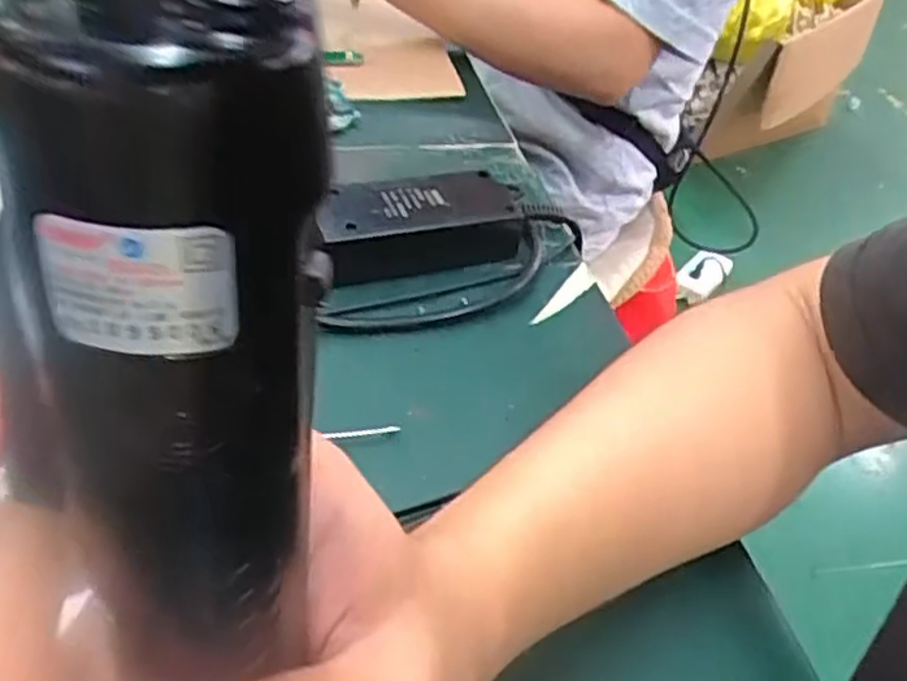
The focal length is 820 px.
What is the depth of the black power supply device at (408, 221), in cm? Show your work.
Endpoints: (322, 238), (519, 208)
True size ≈ 11.0 cm
Size in pixels = sqrt((519 - 322)^2 + (238 - 208)^2) = 199 px
Depth = focal length * true size / size in pixels = 820 * 11.0 / 199 = 45.3 cm
